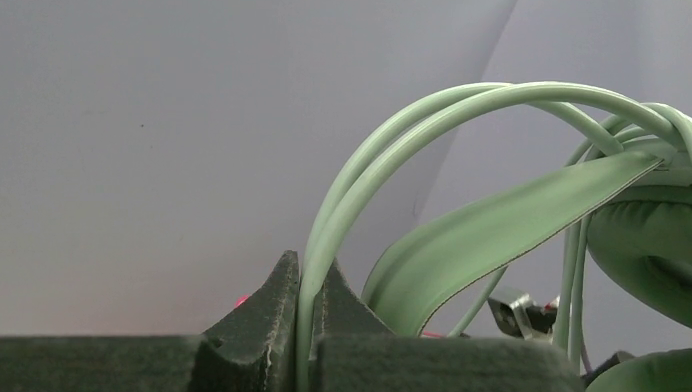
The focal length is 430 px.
Is it the spot at pixel (398,283) or the spot at pixel (208,68) that's closer to the camera? Return JSON.
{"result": "spot at pixel (398,283)"}
What's the depth to the spot at pixel (607,29)? Measure in inches. Return JSON.
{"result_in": 28.6}
what depth is the spot at pixel (60,138) at
Measure in inches. Return JSON.
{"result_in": 19.9}
